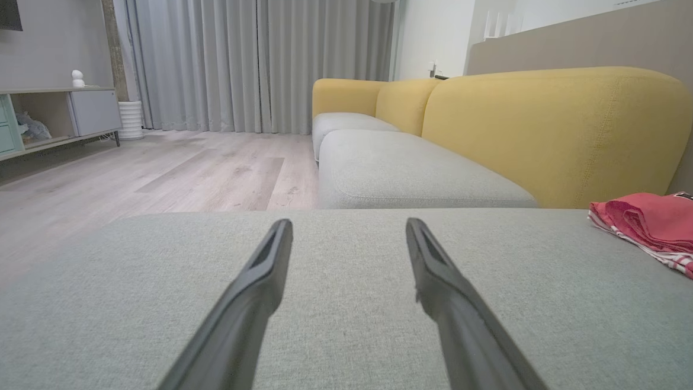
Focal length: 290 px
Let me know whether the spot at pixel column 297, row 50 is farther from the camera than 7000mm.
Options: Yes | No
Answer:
No
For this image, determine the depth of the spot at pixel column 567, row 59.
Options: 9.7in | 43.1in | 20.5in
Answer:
43.1in
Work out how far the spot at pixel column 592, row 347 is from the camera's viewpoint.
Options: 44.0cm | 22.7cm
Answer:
22.7cm
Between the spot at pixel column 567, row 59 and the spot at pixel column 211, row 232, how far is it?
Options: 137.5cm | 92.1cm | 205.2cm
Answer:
137.5cm
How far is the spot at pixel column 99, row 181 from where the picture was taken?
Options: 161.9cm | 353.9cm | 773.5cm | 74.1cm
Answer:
161.9cm
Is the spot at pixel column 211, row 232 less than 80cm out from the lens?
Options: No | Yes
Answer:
Yes
